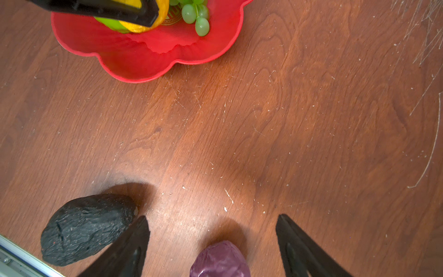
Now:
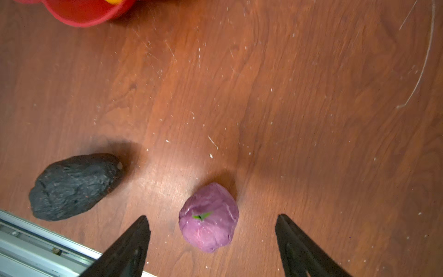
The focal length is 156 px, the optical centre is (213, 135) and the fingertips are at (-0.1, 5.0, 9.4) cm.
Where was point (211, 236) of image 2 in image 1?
out of view
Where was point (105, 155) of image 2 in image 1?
[123, 198]
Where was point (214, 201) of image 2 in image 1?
[230, 268]
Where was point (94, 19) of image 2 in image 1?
[137, 75]
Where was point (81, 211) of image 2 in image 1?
[89, 256]
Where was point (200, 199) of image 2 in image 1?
[215, 263]
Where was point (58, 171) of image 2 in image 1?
[76, 214]
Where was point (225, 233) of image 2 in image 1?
out of view
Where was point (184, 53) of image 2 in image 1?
[211, 106]
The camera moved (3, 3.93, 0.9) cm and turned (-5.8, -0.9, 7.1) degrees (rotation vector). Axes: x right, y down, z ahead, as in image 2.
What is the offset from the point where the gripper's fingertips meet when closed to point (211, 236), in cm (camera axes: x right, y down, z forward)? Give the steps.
In image 1: out of view, so can't triangulate
Depth by eye ≈ 13.8 cm
Right of the camera ≈ -0.2 cm
Down from the camera ≈ 8.4 cm
From the fingertips = (right, down, depth) − fingertips = (-0.2, 8.4, 13.8) − (-0.1, 5.0, 9.4) = (-0.1, 3.4, 4.4) cm
Between the fingers? no
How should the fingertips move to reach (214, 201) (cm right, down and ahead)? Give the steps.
In image 1: (230, 268)
Lens distortion: small, but non-square pixels can throw off triangulation
Depth by eye ≈ 14.5 cm
Right of the camera ≈ 0.1 cm
Down from the camera ≈ 5.8 cm
From the fingertips = (right, down, depth) − fingertips = (0.1, 5.8, 14.5) − (-0.1, 5.0, 9.4) = (0.2, 0.8, 5.1) cm
Between the fingers? no
